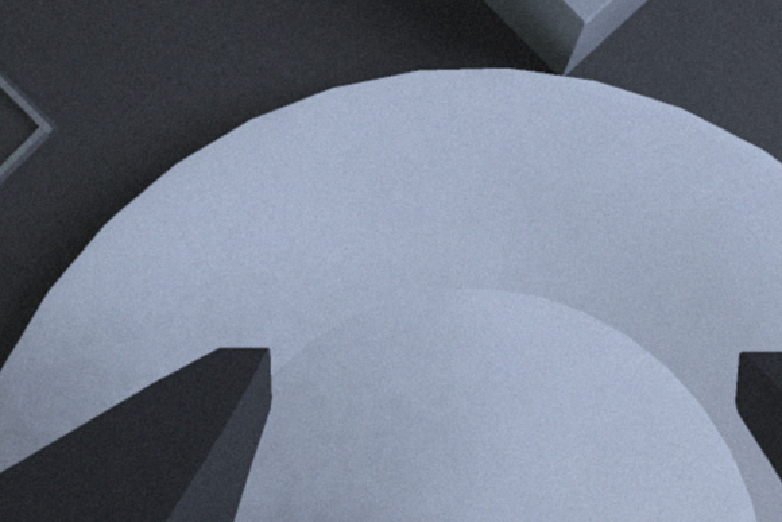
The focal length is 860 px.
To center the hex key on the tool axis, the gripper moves 10 centimeters left and 1 centimeter up.
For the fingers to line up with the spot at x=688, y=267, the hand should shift 4 centimeters right.
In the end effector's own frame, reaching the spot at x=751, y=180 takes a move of 5 centimeters right, 1 centimeter up and 5 centimeters forward.
